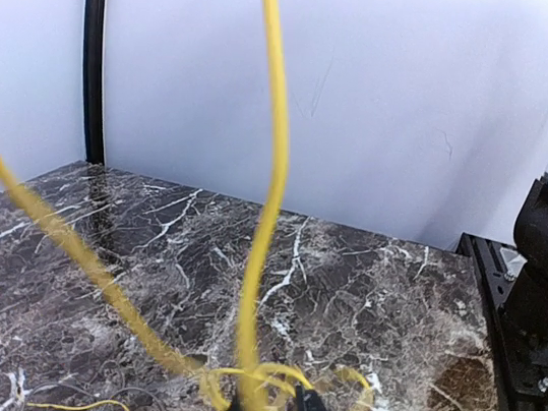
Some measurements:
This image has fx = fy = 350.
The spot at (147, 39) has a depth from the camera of 56 cm.
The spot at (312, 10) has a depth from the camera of 45 cm.
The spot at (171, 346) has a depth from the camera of 25 cm.
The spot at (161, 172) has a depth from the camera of 65 cm.
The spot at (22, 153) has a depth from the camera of 51 cm.
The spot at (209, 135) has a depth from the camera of 58 cm.
